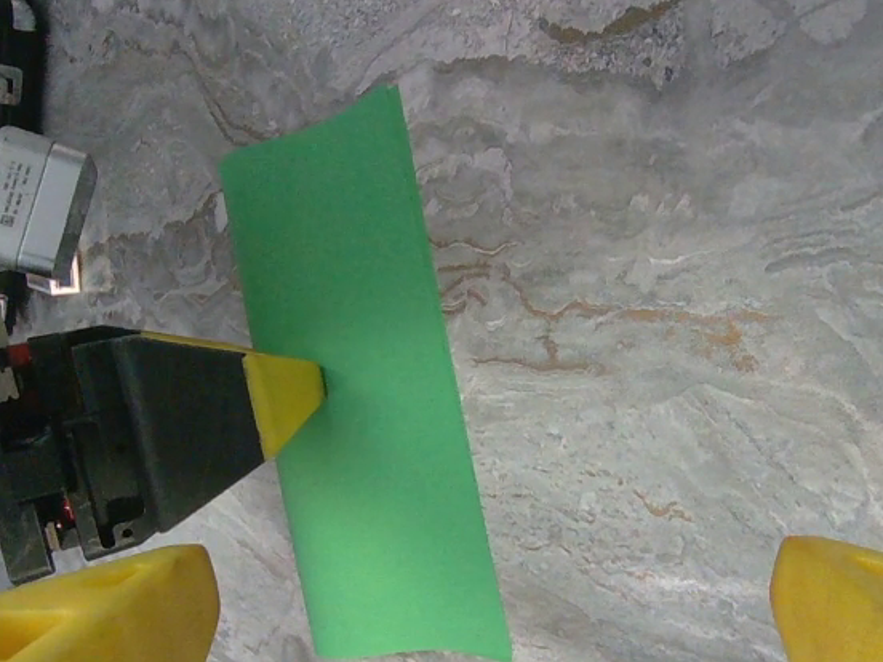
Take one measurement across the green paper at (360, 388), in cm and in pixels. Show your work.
True size ≈ 20.2 cm
Endpoints: (308, 130), (413, 649)
Size in the image = √((413 − 308)² + (649 − 130)²) = 530 px
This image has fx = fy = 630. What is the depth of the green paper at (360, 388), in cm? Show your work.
Depth = focal length × true size ÷ size in the image = 630 × 20.2 ÷ 530 = 24.0 cm
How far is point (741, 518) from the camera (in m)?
0.149
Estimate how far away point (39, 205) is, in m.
0.188
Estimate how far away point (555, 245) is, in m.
0.175
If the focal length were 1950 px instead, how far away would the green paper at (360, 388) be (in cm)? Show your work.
Depth = focal length × true size ÷ size in the image = 1950 × 20.2 ÷ 530 = 74.3 cm
